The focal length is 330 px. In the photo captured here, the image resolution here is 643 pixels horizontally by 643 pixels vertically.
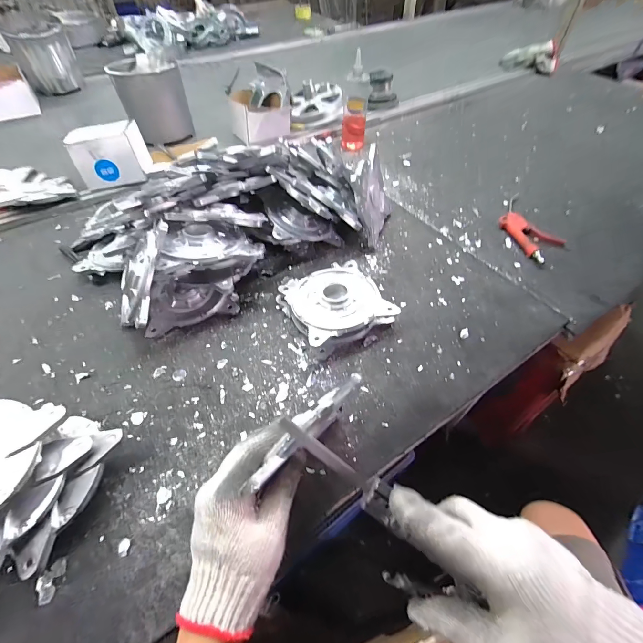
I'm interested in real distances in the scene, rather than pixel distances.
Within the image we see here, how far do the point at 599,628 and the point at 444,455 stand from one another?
2.824 ft

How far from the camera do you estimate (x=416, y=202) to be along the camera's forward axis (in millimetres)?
746

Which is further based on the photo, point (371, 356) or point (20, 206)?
point (20, 206)

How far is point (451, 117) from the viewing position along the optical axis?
0.972 meters

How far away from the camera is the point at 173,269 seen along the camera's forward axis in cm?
46.1

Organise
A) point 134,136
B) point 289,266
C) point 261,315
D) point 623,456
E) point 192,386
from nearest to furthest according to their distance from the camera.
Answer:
point 192,386 < point 261,315 < point 289,266 < point 134,136 < point 623,456

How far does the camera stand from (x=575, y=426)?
3.840 feet

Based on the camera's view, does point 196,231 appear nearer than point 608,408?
Yes

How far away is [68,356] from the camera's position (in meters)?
0.496

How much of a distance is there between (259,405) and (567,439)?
1.262 metres

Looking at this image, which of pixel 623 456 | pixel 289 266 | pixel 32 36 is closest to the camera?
pixel 289 266

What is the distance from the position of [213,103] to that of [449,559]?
1539 mm

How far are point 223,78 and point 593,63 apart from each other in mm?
1536

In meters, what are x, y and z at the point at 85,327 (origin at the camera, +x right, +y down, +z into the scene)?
(-0.376, 0.010, 0.530)

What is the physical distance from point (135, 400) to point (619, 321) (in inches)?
37.52

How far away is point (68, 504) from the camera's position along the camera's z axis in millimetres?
348

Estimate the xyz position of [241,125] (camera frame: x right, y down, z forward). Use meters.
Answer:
(-0.208, -0.507, 0.860)

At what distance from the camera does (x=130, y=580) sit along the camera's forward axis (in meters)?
0.335

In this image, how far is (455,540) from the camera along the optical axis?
0.745 ft

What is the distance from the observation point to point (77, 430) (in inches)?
15.38

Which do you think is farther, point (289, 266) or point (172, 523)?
point (289, 266)

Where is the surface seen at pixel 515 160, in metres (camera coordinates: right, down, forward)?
(0.469, -0.390, 0.804)

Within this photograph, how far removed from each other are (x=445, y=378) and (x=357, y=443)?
0.161 meters
